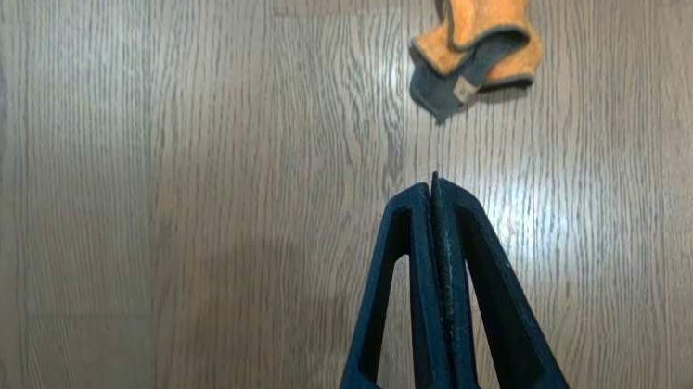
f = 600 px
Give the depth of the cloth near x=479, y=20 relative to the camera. about 0.550 m
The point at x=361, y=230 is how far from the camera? about 0.589 m
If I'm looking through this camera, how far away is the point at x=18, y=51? about 0.632 m
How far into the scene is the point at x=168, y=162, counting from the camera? about 0.610 m
